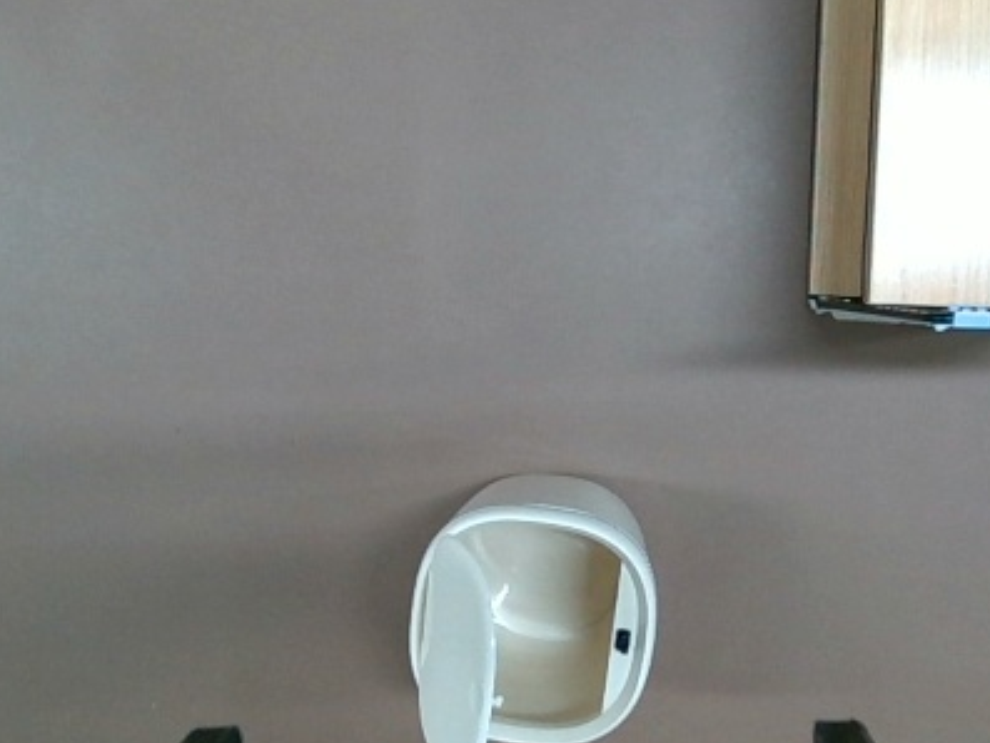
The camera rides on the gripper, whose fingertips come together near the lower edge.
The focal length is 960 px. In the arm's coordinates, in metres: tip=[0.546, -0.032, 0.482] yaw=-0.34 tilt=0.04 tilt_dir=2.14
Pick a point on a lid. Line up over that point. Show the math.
Lid: at (457, 622)
Going straight down, the gripper lands at: (615, 390)
Gap right in the image ~ -0.084 m
Gap up in the image ~ -0.108 m
Image right, in the arm's axes = (cos(yaw), sin(yaw)) = (cos(-0.34), sin(-0.34)) = (0.943, -0.333)
Image up, in the arm's axes = (-sin(yaw), cos(yaw)) = (0.333, 0.943)
Move = gap right * image right + gap up * image up = -0.084 * (0.943, -0.333) + (-0.108) * (0.333, 0.943) = (-0.115, -0.074) m
Target = tip + move = (0.546, -0.032) + (-0.115, -0.074) = (0.431, -0.106) m
Distance to move = sqrt((-0.115)**2 + (-0.074)**2) = 0.137 m
Lined up to begin with (within 0.02 m)? 0.137 >= 0.02, so no
